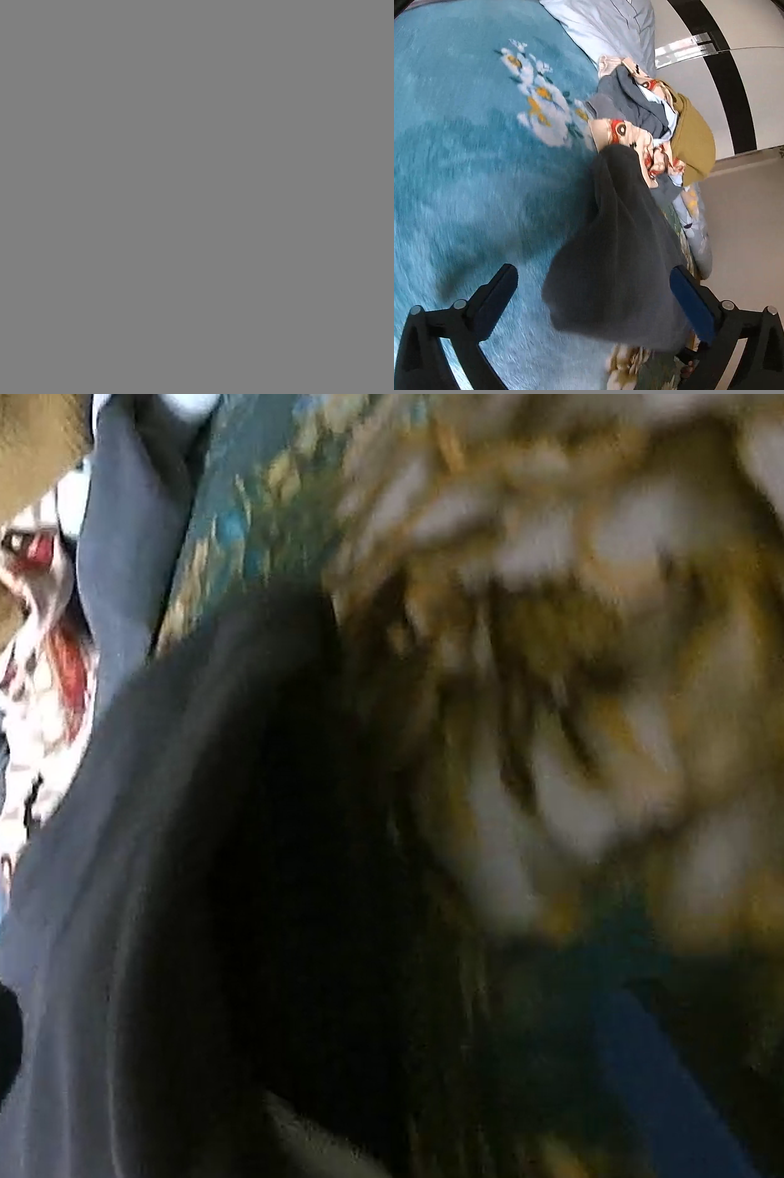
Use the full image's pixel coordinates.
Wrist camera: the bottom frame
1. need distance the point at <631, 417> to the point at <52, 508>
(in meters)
About 0.369 m, straight-line.
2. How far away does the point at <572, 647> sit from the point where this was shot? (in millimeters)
Roughly 159 mm from the viewpoint.
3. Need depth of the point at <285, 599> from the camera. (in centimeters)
Its depth is about 22.5 cm.
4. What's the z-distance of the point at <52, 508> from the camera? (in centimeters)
Close to 40.6 cm.
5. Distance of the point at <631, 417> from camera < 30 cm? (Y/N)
Y
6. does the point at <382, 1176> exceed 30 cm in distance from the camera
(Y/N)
N
